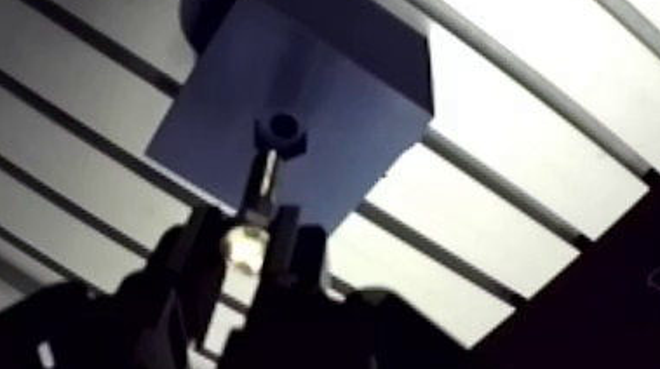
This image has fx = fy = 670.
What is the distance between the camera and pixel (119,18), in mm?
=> 282 millimetres
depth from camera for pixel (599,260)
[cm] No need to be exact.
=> 153 centimetres
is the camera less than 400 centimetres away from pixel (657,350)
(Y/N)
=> Y
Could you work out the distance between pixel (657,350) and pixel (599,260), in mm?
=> 428 millimetres
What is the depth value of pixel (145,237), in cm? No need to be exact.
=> 35 centimetres
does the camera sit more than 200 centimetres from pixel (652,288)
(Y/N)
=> N
